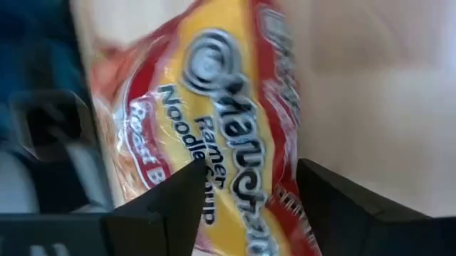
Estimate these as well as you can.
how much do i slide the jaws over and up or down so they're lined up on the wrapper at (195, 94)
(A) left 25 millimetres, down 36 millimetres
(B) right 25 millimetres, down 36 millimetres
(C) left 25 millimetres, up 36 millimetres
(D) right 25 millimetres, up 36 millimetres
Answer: C
